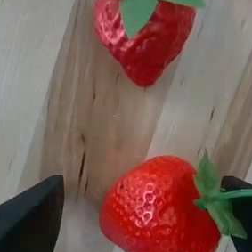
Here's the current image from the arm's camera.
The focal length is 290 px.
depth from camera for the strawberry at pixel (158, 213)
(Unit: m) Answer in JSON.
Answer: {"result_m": 0.085}
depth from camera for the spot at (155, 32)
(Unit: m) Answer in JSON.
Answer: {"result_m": 0.084}
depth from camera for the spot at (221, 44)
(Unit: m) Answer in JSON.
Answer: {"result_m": 0.111}
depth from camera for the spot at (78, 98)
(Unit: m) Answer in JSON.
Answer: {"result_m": 0.106}
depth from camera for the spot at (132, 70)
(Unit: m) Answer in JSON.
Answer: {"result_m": 0.095}
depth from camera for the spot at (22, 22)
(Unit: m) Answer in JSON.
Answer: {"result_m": 0.101}
